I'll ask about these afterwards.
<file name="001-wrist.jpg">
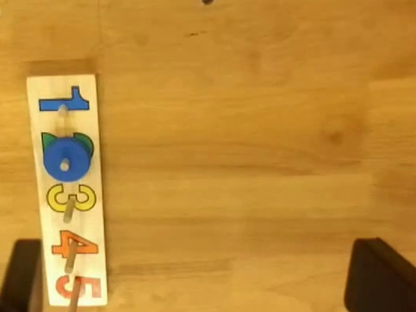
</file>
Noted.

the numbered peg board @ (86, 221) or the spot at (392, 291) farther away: The numbered peg board @ (86, 221)
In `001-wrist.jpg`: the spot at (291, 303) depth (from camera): 54.9 cm
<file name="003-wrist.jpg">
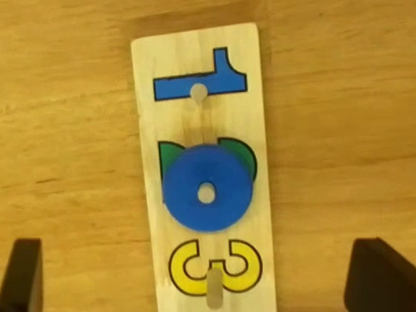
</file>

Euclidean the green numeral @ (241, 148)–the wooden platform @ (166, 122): 3.6 cm
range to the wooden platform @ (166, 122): 26.2 cm
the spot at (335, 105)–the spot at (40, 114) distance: 13.4 cm
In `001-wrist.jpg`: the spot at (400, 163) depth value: 50.4 cm
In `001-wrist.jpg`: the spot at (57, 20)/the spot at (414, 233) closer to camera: The spot at (57, 20)
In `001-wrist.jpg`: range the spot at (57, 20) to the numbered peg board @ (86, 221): 17.1 cm
